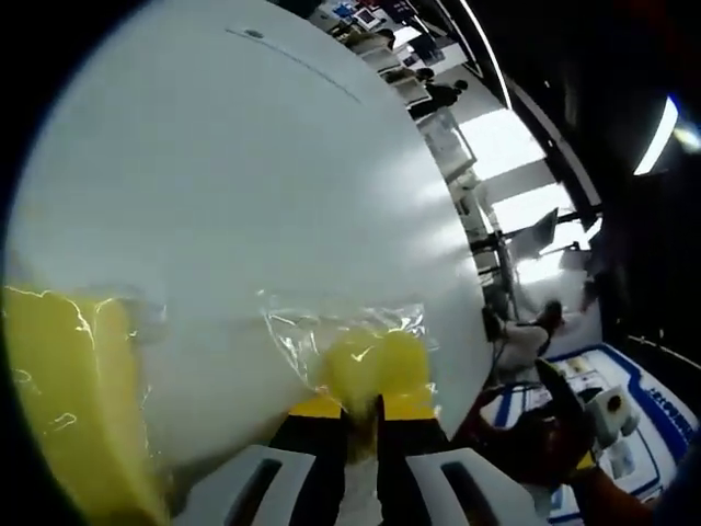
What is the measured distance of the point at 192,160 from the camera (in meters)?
0.094

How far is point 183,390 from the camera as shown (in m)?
0.071

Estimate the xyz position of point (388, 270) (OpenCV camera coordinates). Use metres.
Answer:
(0.025, -0.013, 0.229)

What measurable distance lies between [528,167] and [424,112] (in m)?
2.411

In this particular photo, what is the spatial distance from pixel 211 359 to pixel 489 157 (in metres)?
5.015

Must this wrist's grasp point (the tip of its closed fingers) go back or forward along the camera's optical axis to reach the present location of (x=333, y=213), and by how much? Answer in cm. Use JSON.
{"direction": "forward", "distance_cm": 6.1}

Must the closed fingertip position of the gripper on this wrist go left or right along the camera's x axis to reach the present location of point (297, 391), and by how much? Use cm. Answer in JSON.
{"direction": "left", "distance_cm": 3.5}

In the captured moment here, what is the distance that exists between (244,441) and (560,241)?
4.144 meters

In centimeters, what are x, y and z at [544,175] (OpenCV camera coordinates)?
(339.7, -199.9, 296.1)

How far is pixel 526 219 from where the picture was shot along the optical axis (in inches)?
129.24

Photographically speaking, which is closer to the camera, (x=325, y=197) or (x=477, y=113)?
(x=325, y=197)

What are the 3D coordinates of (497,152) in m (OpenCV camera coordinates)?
(2.665, -2.568, 3.462)

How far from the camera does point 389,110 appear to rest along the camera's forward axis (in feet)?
1.486

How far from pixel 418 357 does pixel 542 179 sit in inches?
189.11

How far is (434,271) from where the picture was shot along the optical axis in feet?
1.093

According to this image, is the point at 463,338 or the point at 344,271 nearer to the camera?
the point at 344,271

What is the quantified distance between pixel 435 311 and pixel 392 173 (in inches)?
8.19

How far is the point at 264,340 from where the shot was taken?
11.3 centimetres

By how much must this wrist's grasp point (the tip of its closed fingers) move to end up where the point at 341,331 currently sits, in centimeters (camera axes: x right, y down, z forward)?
(-1.2, -1.7, 3.2)

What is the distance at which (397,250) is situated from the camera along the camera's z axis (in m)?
0.255

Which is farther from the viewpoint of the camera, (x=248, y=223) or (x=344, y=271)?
(x=344, y=271)

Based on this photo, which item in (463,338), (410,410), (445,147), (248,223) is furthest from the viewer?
(445,147)

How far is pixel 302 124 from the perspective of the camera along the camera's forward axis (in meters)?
0.182

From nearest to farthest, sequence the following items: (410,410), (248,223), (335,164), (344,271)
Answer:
(410,410), (248,223), (344,271), (335,164)

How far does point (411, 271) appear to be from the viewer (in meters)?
0.268

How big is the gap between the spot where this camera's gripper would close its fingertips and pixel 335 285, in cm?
6.6

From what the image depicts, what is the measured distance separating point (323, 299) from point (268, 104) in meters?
0.183
